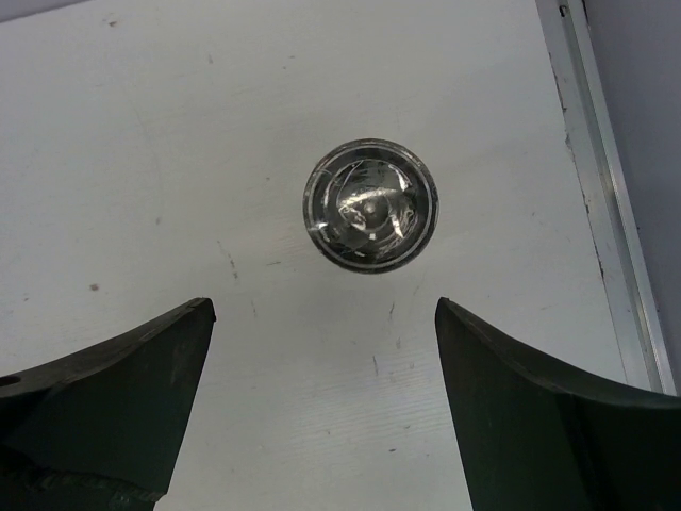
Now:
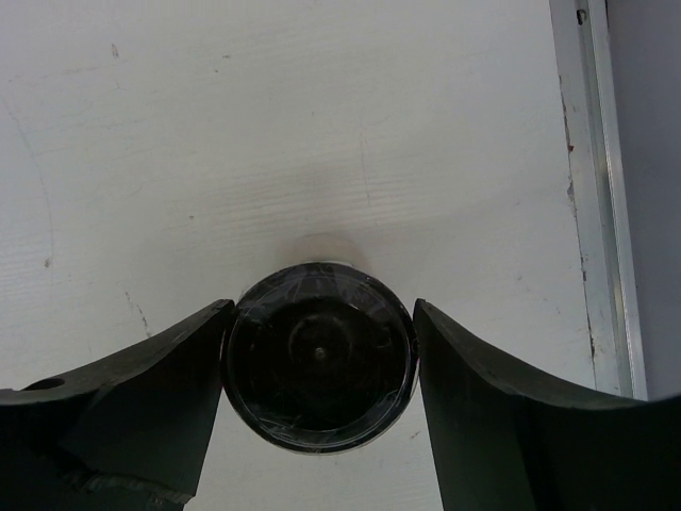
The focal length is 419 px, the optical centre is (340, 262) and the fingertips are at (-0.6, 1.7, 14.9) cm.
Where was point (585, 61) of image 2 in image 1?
[570, 42]
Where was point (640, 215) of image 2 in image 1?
[631, 164]
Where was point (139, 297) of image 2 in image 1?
[228, 244]
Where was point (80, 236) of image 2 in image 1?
[183, 199]
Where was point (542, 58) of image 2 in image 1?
[534, 41]
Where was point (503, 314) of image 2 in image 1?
[522, 244]
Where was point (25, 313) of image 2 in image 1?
[139, 261]
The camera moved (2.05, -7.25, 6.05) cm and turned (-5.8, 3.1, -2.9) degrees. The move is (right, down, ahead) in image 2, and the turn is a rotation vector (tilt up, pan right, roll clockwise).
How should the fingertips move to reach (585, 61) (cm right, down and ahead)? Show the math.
Same point in image 1: (570, 42)
Lens distortion: small
Without the rotation = (570, 42) rotated by (5.8, -3.1, 2.9) degrees = (566, 4)
Parallax in y = 4 - 61 = -57 px
Pixels from centre = 4 - 262 = -258 px
Depth = (focal length * move down - pixels from centre * move ahead) / parallax = (419 * (-7.25) - (-258) * 6.05) / (-57) = (-3037.75 - (-1560.9)) / (-57) = -1476.85 / (-57) = 25.9 cm
Right of the camera: about 15.4 cm
Down from the camera: about -12.7 cm
Offset = (right, down, depth) - fingertips = (15.4, -12.7, 25.9) - (-0.6, 1.7, 14.9) = (16.0, -14.4, 11.0) cm
Between the fingers? no
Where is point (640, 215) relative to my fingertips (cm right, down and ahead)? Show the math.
Same point in image 1: (631, 164)
Lens distortion: small
Without the rotation = (631, 164) rotated by (5.8, -3.1, 2.9) degrees = (611, 137)
Parallax in y = 137 - 215 = -78 px
Pixels from centre = 137 - 262 = -125 px
Depth = (focal length * move down - pixels from centre * move ahead) / parallax = (419 * (-7.25) - (-125) * 6.05) / (-78) = (-3037.75 - (-756.25)) / (-78) = -2281.5 / (-78) = 29.2 cm
Right of the camera: about 21.2 cm
Down from the camera: about -3.3 cm
Offset = (right, down, depth) - fingertips = (21.2, -3.3, 29.2) - (-0.6, 1.7, 14.9) = (21.8, -5.0, 14.3) cm
Between the fingers? no
